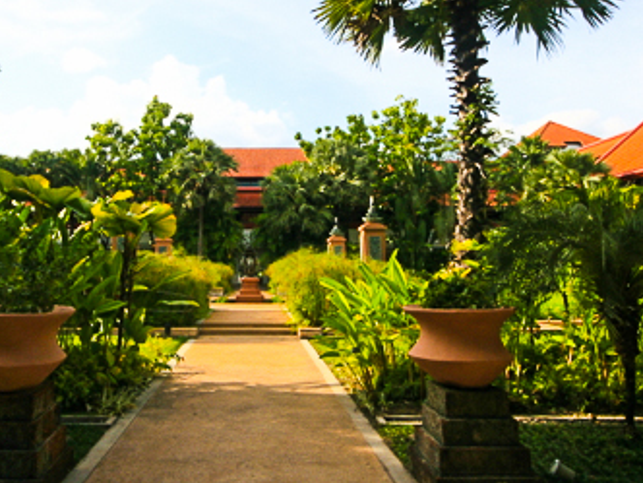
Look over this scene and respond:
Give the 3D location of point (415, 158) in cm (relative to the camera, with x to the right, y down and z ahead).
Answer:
(401, -378, 2622)

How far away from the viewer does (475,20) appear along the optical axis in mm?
7667

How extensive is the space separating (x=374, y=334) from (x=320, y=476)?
2182mm

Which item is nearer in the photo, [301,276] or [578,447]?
[578,447]

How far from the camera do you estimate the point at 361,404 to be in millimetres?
6058

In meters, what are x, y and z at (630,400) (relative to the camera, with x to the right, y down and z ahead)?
(2.19, 1.11, 4.74)

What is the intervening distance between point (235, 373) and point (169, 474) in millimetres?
3755

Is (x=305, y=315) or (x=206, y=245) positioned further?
(x=206, y=245)

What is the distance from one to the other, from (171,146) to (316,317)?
20.2 metres

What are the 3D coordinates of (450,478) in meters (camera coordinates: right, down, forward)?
(0.72, 1.37, 3.75)

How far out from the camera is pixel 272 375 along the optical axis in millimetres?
7658

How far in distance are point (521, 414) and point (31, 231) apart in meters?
5.07

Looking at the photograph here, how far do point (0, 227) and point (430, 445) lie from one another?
13.5ft

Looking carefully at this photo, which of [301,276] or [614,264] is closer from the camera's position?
[614,264]

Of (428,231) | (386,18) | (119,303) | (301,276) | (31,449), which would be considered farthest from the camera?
(428,231)

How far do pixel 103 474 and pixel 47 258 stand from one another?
228cm

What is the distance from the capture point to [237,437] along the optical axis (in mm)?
4922

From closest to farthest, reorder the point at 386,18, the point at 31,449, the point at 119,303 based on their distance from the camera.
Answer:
the point at 31,449 → the point at 119,303 → the point at 386,18

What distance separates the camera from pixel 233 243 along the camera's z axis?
2894cm

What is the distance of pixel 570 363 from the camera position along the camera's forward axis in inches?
240

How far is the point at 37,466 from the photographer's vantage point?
11.3 ft

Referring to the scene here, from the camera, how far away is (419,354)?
3.98 m

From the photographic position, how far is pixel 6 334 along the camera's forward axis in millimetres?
3340
